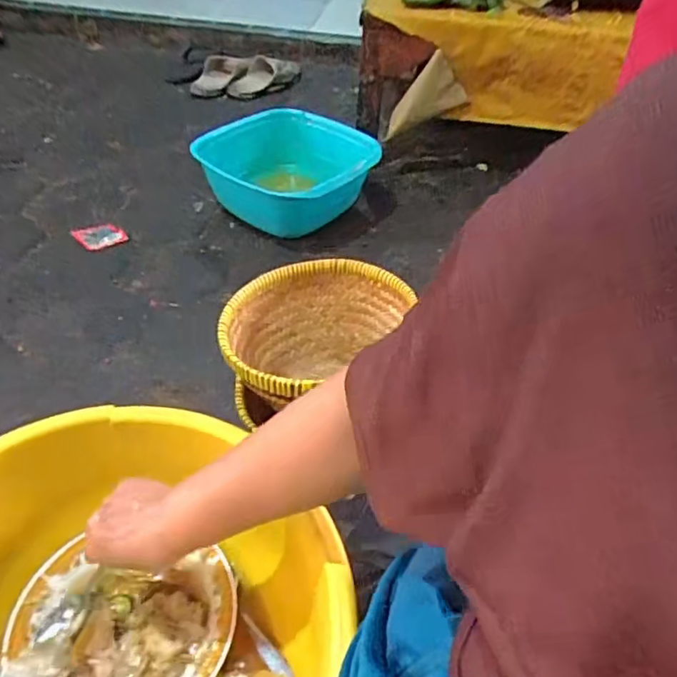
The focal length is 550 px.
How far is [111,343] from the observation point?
0.90 m

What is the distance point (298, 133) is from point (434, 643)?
1113 mm

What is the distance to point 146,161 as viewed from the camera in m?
1.32

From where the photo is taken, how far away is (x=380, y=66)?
127.9 cm

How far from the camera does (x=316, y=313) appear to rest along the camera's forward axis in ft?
2.27

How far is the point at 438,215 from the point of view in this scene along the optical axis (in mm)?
1296

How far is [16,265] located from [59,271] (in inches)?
3.10

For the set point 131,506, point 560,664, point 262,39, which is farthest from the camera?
point 262,39

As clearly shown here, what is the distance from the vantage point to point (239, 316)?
0.62 meters

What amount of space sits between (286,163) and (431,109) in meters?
0.35

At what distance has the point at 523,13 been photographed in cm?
112.5

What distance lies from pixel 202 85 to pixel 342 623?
152.9cm

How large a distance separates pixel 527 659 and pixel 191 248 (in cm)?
102.7

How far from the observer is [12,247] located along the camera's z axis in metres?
1.06

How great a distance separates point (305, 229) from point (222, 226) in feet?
0.61

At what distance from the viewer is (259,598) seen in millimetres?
607

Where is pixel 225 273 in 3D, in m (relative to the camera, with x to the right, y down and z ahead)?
(-0.218, -0.126, 1.067)

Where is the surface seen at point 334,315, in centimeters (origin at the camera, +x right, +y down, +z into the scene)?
(-0.5, -2.9, 68.9)

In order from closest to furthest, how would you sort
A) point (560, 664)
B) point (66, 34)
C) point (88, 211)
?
point (560, 664)
point (88, 211)
point (66, 34)

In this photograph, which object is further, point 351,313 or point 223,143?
point 223,143

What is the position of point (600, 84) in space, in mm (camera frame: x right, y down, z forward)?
(516, -499, 1088)

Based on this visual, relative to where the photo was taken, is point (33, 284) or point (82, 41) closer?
point (33, 284)

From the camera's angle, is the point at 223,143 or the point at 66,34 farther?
the point at 66,34
